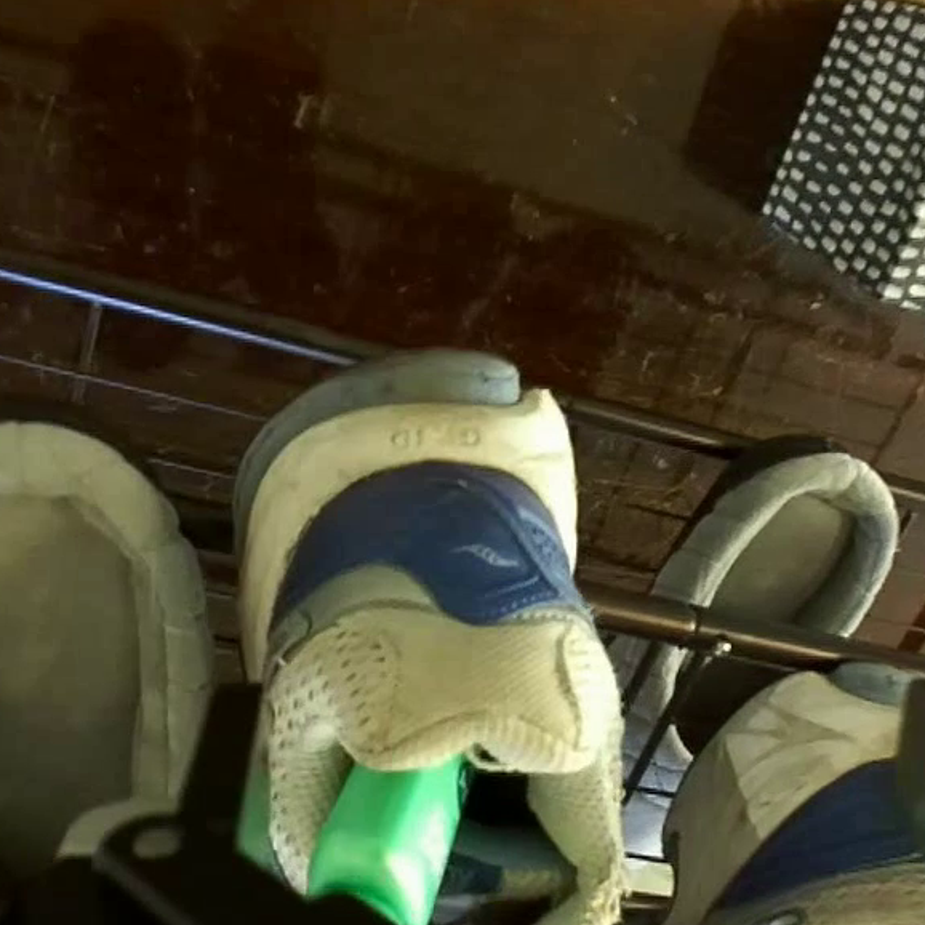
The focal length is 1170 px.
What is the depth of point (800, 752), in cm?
35.6
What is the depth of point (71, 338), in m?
0.611
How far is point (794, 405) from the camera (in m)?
0.686
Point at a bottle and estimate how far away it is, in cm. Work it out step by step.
Position in the image: (391, 840)
Opposite edges: (330, 813), (451, 852)
Apparent size = sqrt((451 - 330)^2 + (852 - 813)^2) = 127 px
Physical size ≈ 2.8 cm
Distance from the camera = focal length * physical size / apparent size = 1170 * 2.8 / 127 = 25.8 cm
